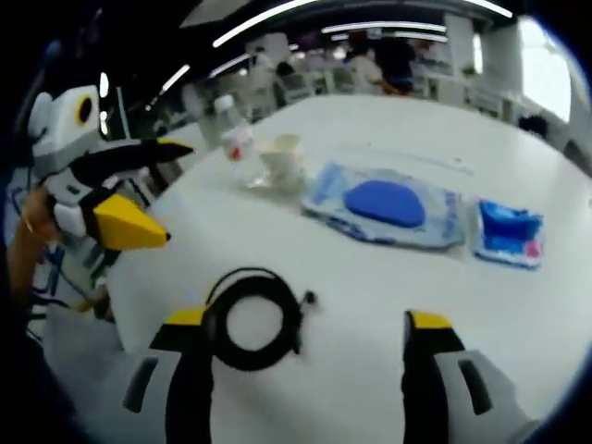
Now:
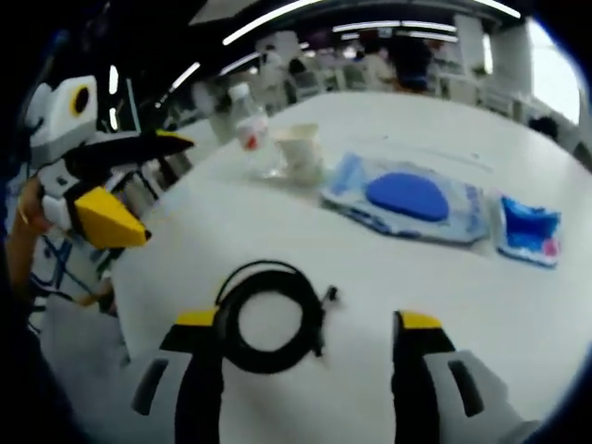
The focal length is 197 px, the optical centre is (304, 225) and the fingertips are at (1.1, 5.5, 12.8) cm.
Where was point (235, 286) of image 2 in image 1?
[224, 290]
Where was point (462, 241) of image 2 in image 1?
[437, 247]
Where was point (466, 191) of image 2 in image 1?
[445, 197]
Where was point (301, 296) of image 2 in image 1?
[281, 300]
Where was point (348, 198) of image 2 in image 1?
[328, 207]
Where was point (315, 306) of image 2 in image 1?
[294, 308]
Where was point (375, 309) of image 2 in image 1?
[351, 311]
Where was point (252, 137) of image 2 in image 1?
[236, 148]
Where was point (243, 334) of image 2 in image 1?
[231, 334]
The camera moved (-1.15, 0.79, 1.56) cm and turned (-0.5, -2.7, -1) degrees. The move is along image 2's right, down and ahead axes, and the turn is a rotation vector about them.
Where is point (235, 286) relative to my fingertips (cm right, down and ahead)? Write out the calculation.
Match in image 1: (224, 290)
Lens distortion: small
With the camera's turn undone = (224, 290) rotated by (0.5, 2.7, 1) degrees = (234, 286)
Shift in x = 234 - 235 = -1 px, too small to triangulate
Estimated depth ≈ 19.5 cm
Right of the camera ≈ -7.4 cm
Down from the camera ≈ 6.5 cm
Offset = (right, down, depth) - fingertips = (-7.4, 6.5, 19.5) - (1.1, 5.5, 12.8) = (-8.5, 1.0, 6.7) cm
Between the fingers? no
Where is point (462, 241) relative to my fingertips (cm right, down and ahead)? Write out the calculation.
Match in image 1: (437, 247)
Lens distortion: too large to triangulate
Estimated depth ≈ 15.7 cm
Right of the camera ≈ 16.4 cm
Down from the camera ≈ 1.7 cm
Offset = (right, down, depth) - fingertips = (16.4, 1.7, 15.7) - (1.1, 5.5, 12.8) = (15.3, -3.8, 2.9) cm
Between the fingers? no
